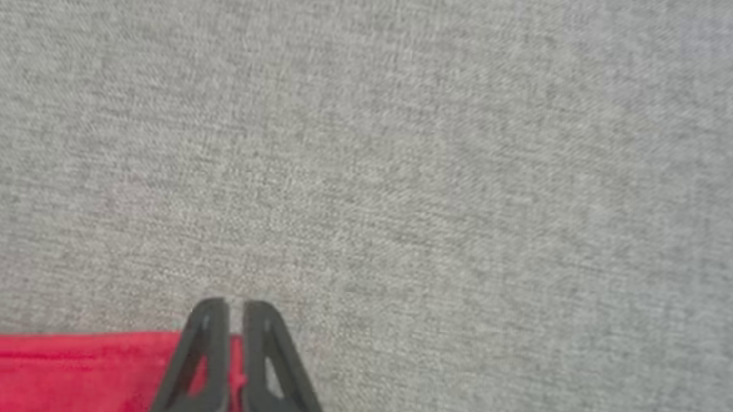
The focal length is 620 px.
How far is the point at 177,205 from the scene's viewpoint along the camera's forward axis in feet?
0.423

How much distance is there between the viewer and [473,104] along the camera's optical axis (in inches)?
5.95

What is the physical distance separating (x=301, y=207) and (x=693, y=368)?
0.086 meters

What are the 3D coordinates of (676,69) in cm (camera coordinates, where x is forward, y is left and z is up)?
(16.5, -7.0, 3.1)

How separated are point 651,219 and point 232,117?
0.306 feet

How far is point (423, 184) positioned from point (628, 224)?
0.145ft

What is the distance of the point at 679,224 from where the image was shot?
0.495ft

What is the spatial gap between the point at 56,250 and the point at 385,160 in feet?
0.245

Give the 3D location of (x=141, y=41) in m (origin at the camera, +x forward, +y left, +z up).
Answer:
(0.140, 0.052, 0.039)

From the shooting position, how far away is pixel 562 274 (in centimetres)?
14.1

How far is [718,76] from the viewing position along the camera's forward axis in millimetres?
167

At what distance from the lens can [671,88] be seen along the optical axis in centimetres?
16.3

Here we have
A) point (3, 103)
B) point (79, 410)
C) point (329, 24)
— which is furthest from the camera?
point (329, 24)

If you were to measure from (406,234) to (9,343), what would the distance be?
0.279 feet

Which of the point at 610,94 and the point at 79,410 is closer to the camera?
the point at 79,410

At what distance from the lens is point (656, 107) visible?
0.525 ft

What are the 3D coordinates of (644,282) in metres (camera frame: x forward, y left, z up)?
(0.145, -0.057, -0.017)

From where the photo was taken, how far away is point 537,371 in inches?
5.26

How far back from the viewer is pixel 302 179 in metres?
0.137

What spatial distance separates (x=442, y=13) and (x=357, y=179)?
0.048m

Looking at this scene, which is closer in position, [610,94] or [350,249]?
[350,249]

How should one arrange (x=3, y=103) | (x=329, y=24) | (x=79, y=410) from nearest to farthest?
1. (x=79, y=410)
2. (x=3, y=103)
3. (x=329, y=24)
